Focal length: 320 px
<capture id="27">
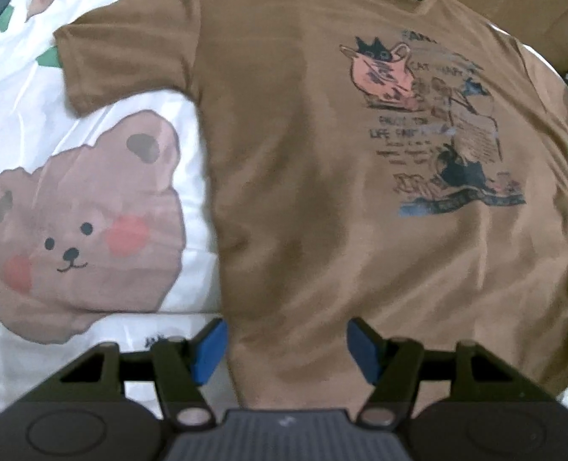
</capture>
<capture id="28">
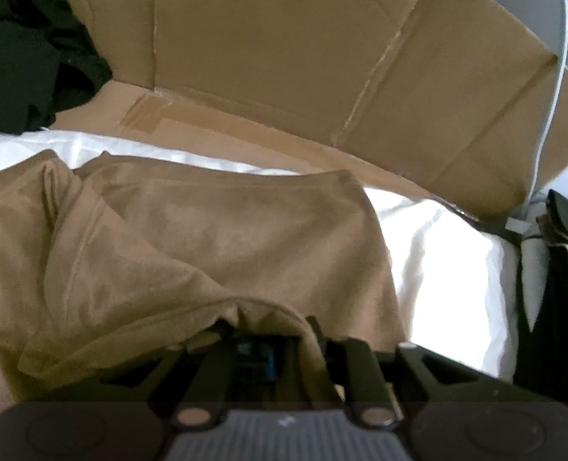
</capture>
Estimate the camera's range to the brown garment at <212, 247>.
19.9cm

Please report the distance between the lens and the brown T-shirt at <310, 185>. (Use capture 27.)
24.7cm

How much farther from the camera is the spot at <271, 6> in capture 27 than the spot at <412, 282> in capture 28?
6.4cm

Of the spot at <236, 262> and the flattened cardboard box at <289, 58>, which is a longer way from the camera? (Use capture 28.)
the flattened cardboard box at <289, 58>

